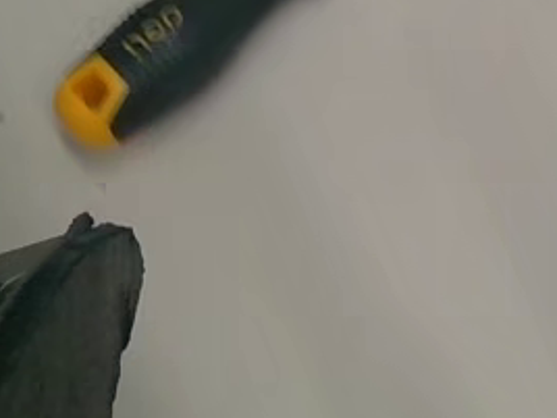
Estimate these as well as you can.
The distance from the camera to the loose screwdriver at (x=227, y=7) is 20.5 cm.
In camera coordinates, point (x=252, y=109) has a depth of 21.8 cm.
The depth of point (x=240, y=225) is 21.1 cm.
